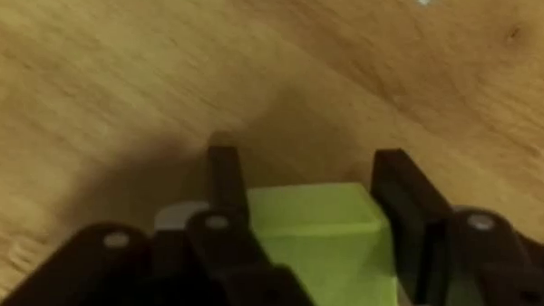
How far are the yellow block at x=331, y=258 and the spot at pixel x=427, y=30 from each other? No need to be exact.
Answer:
roughly 0.07 metres
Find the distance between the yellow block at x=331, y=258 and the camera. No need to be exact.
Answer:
The yellow block at x=331, y=258 sits about 0.15 metres away.
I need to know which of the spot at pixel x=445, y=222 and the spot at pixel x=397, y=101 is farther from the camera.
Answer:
The spot at pixel x=397, y=101 is the farther one.
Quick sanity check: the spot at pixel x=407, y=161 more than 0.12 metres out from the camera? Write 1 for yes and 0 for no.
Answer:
1
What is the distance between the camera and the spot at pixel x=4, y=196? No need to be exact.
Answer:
Estimated at 0.18 metres.
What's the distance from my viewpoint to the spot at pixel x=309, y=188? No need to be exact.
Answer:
The camera is 0.17 metres from the spot at pixel x=309, y=188.
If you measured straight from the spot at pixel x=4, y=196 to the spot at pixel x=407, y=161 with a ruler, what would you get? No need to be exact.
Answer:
roughly 0.11 metres
